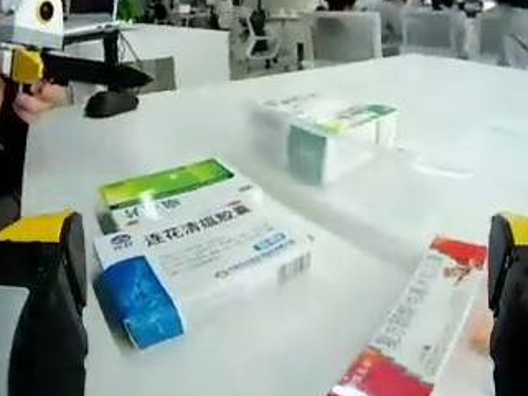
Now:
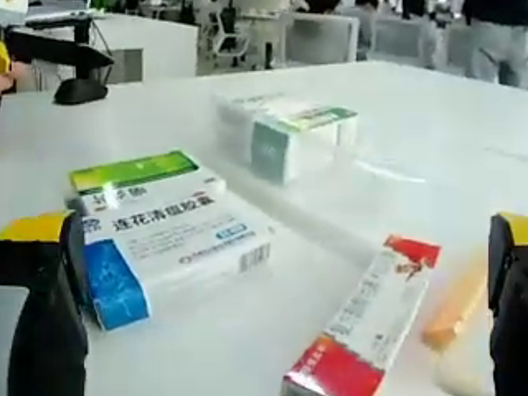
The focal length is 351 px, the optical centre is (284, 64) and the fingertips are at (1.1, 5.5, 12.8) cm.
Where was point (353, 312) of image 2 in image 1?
[400, 322]
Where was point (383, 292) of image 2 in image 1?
[430, 299]
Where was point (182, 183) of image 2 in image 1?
[217, 193]
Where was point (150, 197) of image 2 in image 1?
[184, 208]
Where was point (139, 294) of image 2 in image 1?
[172, 312]
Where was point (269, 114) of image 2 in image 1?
[304, 116]
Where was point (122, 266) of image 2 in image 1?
[155, 283]
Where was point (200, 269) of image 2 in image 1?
[237, 284]
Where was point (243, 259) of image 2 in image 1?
[282, 271]
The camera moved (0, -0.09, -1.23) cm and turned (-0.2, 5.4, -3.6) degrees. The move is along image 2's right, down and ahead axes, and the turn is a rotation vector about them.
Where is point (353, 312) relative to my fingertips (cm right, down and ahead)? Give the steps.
Same point in image 1: (400, 322)
Lens distortion: too large to triangulate
Depth ≈ 15.0 cm
Right of the camera ≈ 3.7 cm
Down from the camera ≈ 13.3 cm
Offset = (right, down, depth) - fingertips = (3.7, 13.3, 15.0) - (1.1, 5.5, 12.8) = (2.6, 7.8, 2.2) cm
Between the fingers? no
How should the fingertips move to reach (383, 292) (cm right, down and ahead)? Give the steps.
Same point in image 1: (430, 299)
Lens distortion: too large to triangulate
Depth ≈ 16.4 cm
Right of the camera ≈ 5.7 cm
Down from the camera ≈ 13.1 cm
Offset = (right, down, depth) - fingertips = (5.7, 13.1, 16.4) - (1.1, 5.5, 12.8) = (4.6, 7.6, 3.6) cm
Between the fingers? no
